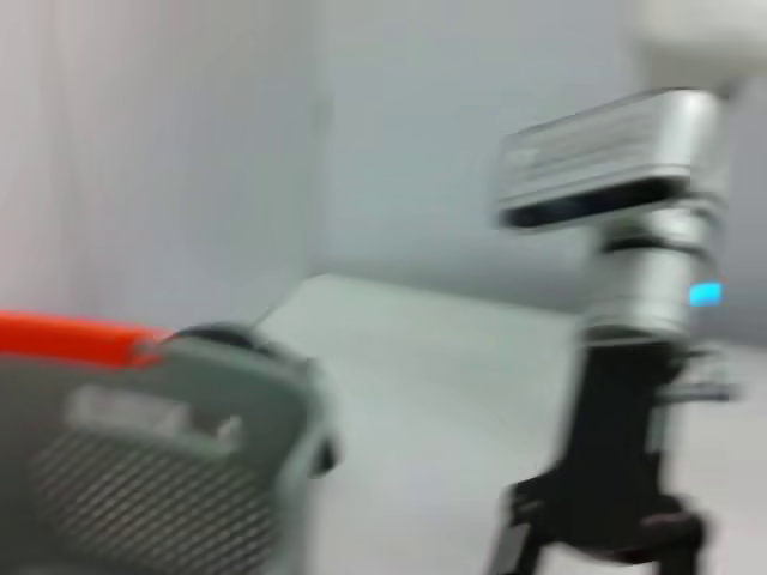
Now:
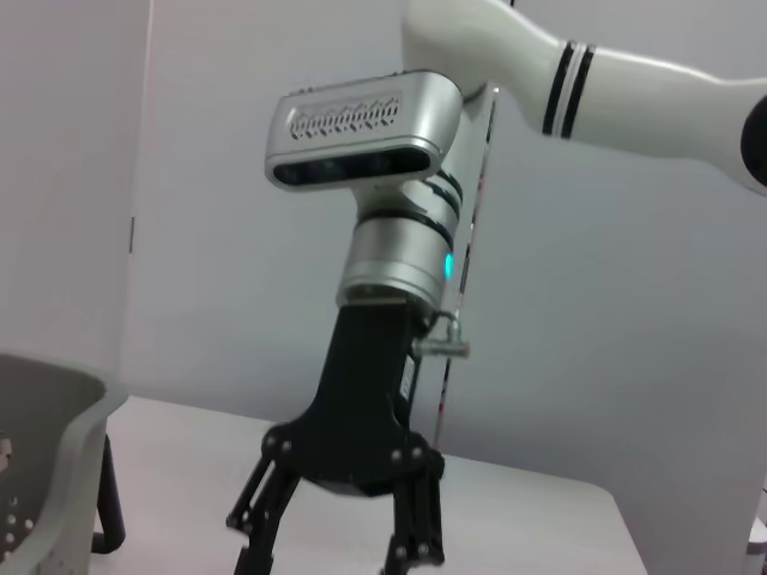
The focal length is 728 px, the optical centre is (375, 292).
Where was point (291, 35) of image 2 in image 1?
out of view
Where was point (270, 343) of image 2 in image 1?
[463, 221]
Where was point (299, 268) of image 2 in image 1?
[489, 144]
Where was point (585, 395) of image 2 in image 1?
out of view
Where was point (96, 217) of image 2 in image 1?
[285, 116]
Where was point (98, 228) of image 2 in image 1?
[288, 126]
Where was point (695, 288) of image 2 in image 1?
out of view
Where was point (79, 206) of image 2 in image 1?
[268, 111]
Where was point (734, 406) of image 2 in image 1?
out of view
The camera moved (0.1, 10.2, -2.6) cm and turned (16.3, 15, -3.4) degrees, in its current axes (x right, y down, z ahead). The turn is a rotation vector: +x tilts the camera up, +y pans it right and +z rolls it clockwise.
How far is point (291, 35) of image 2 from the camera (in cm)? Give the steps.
Match in image 1: out of view, so can't triangulate
Depth by eye ~ 82.4 cm
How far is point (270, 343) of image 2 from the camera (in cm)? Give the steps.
Match in image 1: (463, 221)
Lens distortion: small
Corrected for the turn = (463, 221) rotated by (-16.3, -15, 3.4) degrees = (268, 431)
Disparity in y = 431 - 343 = 88 px
Pixels from centre = 431 - 292 = 139 px
Depth = (focal length * move down - pixels from centre * move ahead) / disparity = (728 * 10.2 - 139 * (-2.6)) / 88 = (7425.6 - (-361.4)) / 88 = 7787 / 88 = 88.5 cm
